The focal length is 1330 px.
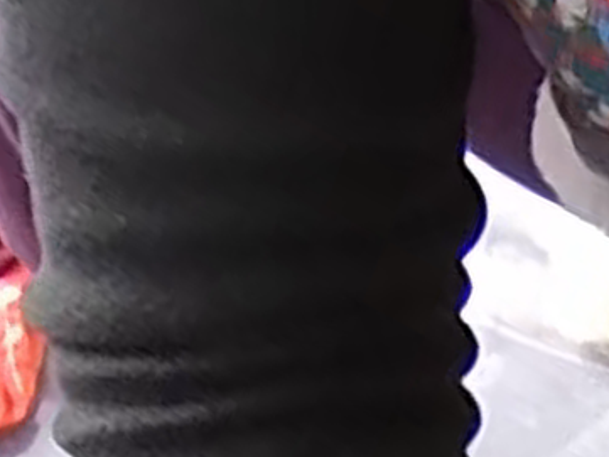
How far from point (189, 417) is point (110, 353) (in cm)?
1.9

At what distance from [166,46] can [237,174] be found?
0.026 meters

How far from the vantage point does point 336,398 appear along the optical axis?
9.73 inches

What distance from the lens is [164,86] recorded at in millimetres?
230

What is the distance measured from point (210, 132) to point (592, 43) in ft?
0.221

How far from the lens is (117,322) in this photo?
240 mm

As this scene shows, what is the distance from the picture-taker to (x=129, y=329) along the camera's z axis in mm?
240

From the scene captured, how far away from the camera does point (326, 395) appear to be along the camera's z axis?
24.6 cm

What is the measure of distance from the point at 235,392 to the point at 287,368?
0.011 metres

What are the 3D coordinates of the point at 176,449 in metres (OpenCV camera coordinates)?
(-0.023, 0.040, 0.238)

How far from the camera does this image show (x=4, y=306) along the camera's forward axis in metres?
0.780

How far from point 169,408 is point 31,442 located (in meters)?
0.529

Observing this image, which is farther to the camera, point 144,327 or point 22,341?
point 22,341

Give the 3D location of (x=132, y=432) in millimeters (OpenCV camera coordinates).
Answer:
(-31, 37, 239)

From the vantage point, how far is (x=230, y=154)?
0.237m

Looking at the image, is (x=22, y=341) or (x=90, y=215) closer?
(x=90, y=215)

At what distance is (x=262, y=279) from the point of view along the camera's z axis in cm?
24.0

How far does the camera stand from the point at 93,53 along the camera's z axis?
229 millimetres

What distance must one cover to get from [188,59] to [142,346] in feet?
0.172

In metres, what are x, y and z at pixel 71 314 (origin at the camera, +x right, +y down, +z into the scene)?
(-0.044, 0.016, 0.246)
